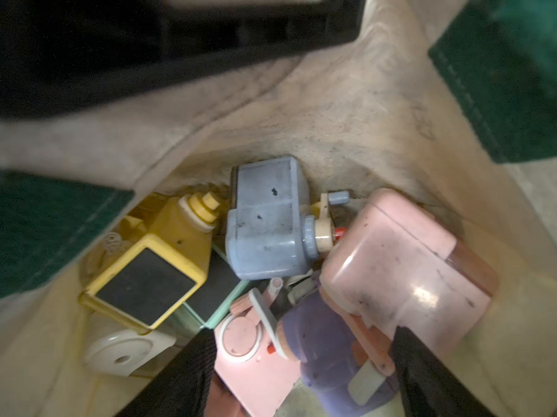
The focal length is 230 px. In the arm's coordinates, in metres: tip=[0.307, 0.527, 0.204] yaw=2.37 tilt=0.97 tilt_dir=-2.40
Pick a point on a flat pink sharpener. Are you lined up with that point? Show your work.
Flat pink sharpener: at (249, 346)
Where the gripper would land if lowered straight down: (295, 342)
Error right in the picture: about -0.036 m
Error up in the picture: about -0.003 m
Picture right, in the arm's axes = (cos(yaw), sin(yaw)) = (cos(2.37), sin(2.37)) = (-0.717, 0.697)
Picture up, in the arm's axes = (-sin(yaw), cos(yaw)) = (-0.697, -0.717)
Move = error right * picture right + error up * picture up = -0.036 * (-0.717, 0.697) + (-0.003) * (-0.697, -0.717) = (0.028, -0.023) m
New position = tip + move = (0.307, 0.527) + (0.028, -0.023) = (0.335, 0.504) m
Distance to move = sqrt(0.028^2 + (-0.023)^2) = 0.036 m
Lined up (within 0.02 m)? 0.036 >= 0.02, so no
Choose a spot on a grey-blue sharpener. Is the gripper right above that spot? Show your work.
Grey-blue sharpener: at (266, 223)
Where the gripper would land if lowered straight down: (295, 342)
Error right in the picture: about -0.024 m
Error up in the picture: about 0.066 m
Picture right, in the arm's axes = (cos(yaw), sin(yaw)) = (cos(2.37), sin(2.37)) = (-0.717, 0.697)
Picture up, in the arm's axes = (-sin(yaw), cos(yaw)) = (-0.697, -0.717)
Move = error right * picture right + error up * picture up = -0.024 * (-0.717, 0.697) + 0.066 * (-0.697, -0.717) = (-0.029, -0.064) m
New position = tip + move = (0.307, 0.527) + (-0.029, -0.064) = (0.278, 0.463) m
Distance to move = sqrt((-0.029)^2 + (-0.064)^2) = 0.070 m
Lined up (within 0.02 m)? 0.070 >= 0.02, so no
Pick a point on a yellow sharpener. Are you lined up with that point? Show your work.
Yellow sharpener: at (161, 267)
Where the gripper would land if lowered straight down: (295, 342)
Error right in the picture: about -0.088 m
Error up in the picture: about 0.037 m
Picture right, in the arm's axes = (cos(yaw), sin(yaw)) = (cos(2.37), sin(2.37)) = (-0.717, 0.697)
Picture up, in the arm's axes = (-sin(yaw), cos(yaw)) = (-0.697, -0.717)
Move = error right * picture right + error up * picture up = -0.088 * (-0.717, 0.697) + 0.037 * (-0.697, -0.717) = (0.037, -0.088) m
New position = tip + move = (0.307, 0.527) + (0.037, -0.088) = (0.344, 0.439) m
Distance to move = sqrt(0.037^2 + (-0.088)^2) = 0.095 m
Lined up (within 0.02 m)? 0.095 >= 0.02, so no
